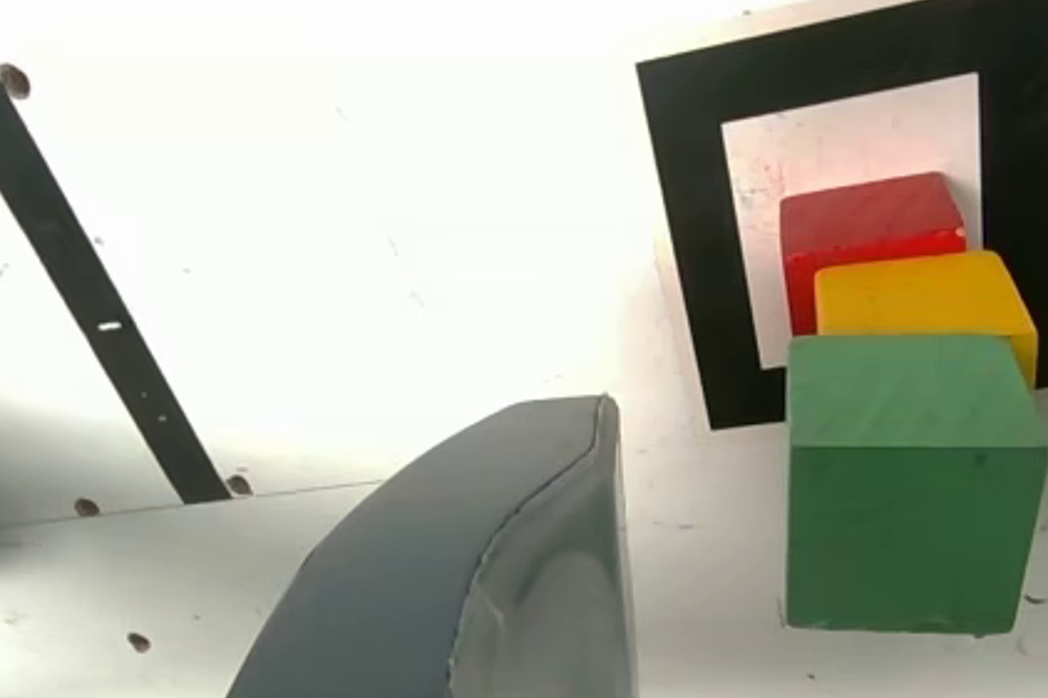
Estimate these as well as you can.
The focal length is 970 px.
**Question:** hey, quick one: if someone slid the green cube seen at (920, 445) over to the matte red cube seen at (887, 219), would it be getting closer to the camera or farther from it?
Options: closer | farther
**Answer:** farther

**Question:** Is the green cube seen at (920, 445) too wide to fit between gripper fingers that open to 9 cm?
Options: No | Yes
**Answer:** No

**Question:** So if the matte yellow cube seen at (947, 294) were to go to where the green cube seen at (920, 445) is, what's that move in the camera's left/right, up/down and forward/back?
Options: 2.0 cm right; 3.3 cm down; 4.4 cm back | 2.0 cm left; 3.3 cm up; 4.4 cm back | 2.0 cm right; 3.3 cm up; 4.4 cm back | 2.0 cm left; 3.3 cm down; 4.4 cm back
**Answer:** 2.0 cm left; 3.3 cm down; 4.4 cm back

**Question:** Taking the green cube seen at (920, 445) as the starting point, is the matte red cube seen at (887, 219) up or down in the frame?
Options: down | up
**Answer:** up

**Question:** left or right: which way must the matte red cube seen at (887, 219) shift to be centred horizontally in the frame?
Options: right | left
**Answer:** left

